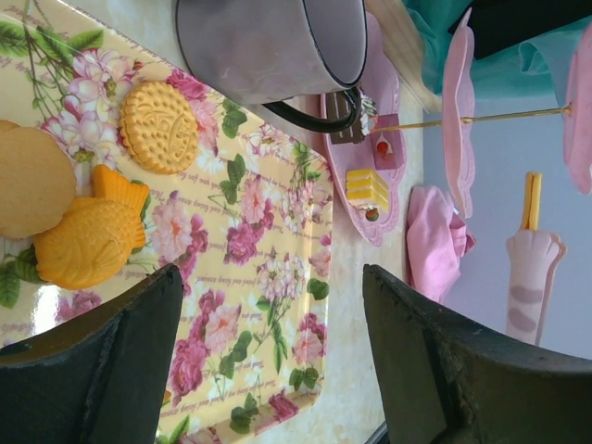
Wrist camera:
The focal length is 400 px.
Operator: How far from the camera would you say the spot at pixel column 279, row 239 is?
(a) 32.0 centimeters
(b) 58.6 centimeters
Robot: a
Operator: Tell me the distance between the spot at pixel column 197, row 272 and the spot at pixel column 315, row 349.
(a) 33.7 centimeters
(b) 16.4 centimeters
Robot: b
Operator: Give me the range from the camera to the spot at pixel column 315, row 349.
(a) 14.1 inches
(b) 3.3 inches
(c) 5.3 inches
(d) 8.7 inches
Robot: a
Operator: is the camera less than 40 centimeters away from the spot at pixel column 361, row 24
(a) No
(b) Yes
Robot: b
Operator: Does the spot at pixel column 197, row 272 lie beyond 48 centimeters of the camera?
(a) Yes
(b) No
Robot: b
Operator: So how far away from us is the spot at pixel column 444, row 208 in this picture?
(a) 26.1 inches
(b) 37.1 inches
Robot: a
